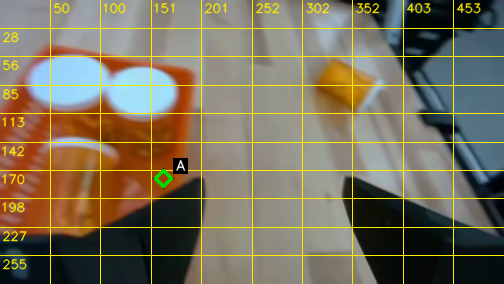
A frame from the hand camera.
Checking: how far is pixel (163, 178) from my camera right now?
~8 in
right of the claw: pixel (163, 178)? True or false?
false
